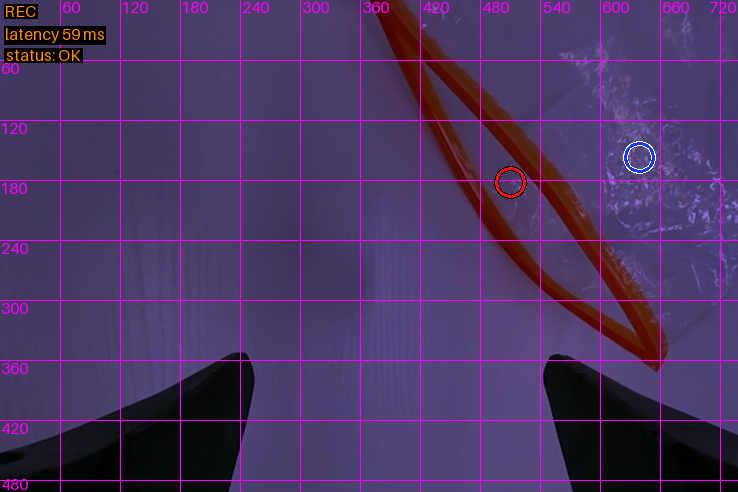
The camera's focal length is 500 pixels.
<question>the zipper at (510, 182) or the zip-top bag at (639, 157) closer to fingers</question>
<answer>the zipper</answer>
